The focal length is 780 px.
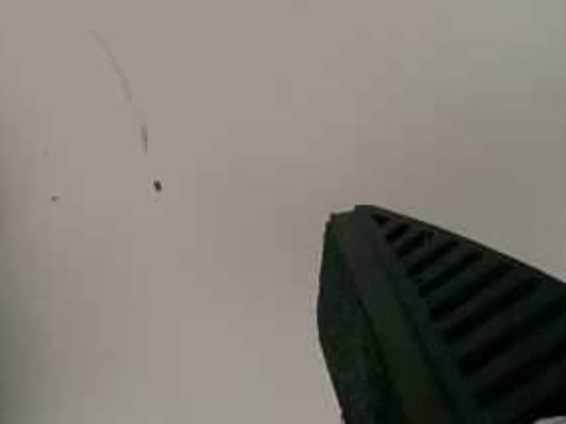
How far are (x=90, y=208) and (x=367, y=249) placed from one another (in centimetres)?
32.8

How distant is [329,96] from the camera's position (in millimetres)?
459

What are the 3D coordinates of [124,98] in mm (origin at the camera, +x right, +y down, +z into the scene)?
(-95, -68, 458)

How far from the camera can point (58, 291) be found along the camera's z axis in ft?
1.290

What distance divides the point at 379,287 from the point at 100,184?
0.343 metres

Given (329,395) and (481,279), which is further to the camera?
(329,395)

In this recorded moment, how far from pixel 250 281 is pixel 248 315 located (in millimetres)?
18

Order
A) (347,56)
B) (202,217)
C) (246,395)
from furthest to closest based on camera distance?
(347,56), (202,217), (246,395)

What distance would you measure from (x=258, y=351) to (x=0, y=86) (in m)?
0.232

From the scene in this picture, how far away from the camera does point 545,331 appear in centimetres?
9.5

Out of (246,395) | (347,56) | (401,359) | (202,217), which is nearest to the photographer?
(401,359)

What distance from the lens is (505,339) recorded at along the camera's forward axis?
3.71 inches

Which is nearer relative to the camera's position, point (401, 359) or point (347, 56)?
point (401, 359)

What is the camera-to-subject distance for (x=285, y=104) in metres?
0.456

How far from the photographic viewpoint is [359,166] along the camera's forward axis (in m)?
0.435

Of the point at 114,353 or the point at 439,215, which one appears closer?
the point at 114,353

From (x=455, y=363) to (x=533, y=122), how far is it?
0.385m

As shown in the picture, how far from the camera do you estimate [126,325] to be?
385 mm

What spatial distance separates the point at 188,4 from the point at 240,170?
0.133 meters

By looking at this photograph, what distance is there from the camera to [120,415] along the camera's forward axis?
0.362 m

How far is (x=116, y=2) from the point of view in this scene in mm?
497

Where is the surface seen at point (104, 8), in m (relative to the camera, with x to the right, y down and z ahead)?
(-0.117, -0.134, 0.495)

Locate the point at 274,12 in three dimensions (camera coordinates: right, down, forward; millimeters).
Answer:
(-6, -126, 493)
